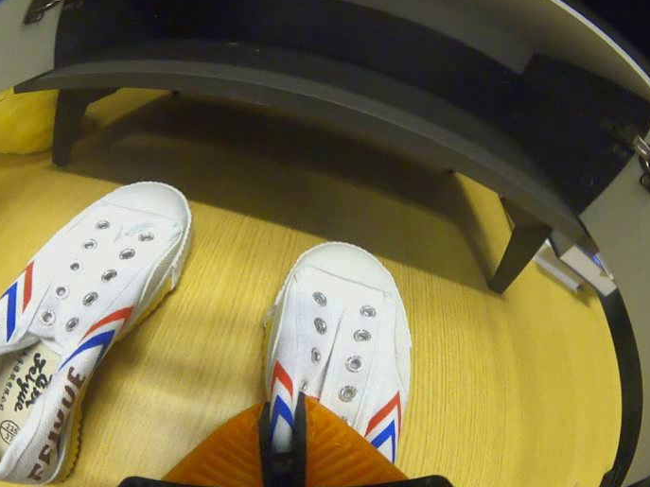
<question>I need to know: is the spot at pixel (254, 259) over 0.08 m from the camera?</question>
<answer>yes</answer>
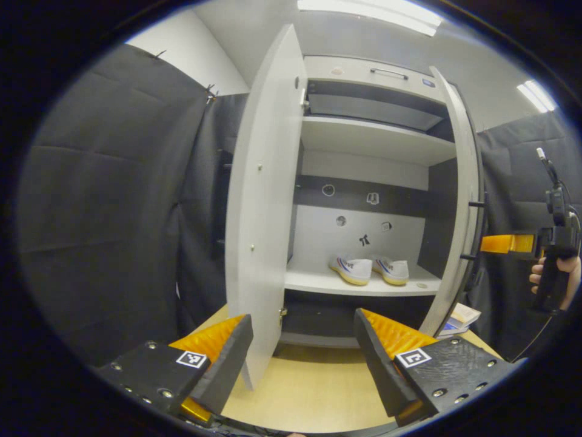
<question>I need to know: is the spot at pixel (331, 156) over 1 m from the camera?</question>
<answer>no</answer>
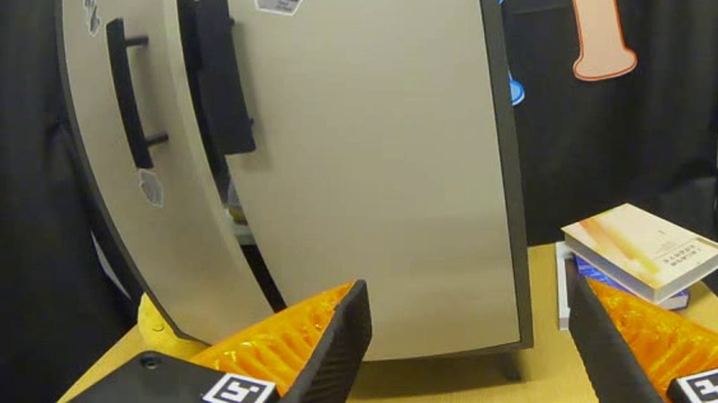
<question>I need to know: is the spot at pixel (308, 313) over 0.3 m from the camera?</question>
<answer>no</answer>
